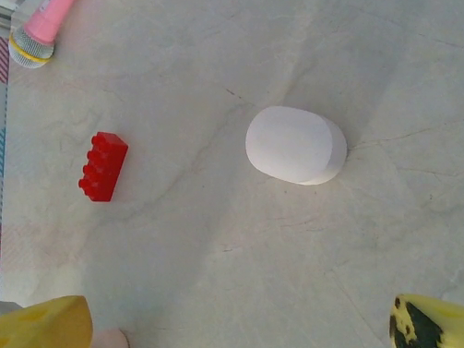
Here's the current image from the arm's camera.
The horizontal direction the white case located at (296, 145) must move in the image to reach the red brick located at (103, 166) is left.
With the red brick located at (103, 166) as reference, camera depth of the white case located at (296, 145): closer.
